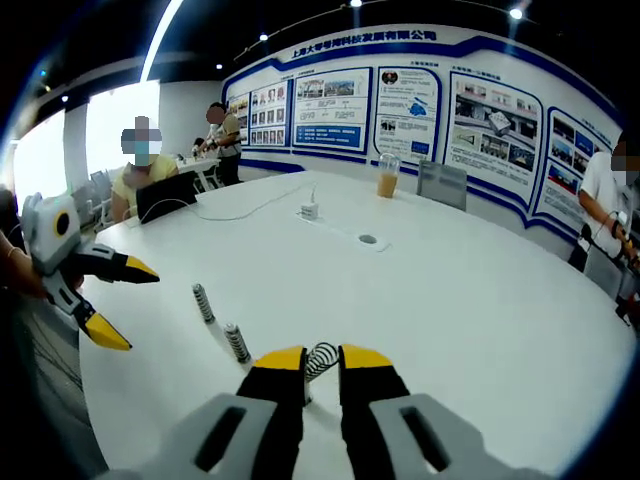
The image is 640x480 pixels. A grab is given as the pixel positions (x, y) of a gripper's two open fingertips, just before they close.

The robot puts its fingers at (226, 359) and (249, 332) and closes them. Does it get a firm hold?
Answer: Yes

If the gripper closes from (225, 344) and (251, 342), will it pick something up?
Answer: Yes

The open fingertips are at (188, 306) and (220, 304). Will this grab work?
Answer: Yes

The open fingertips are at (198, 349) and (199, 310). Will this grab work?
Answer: No

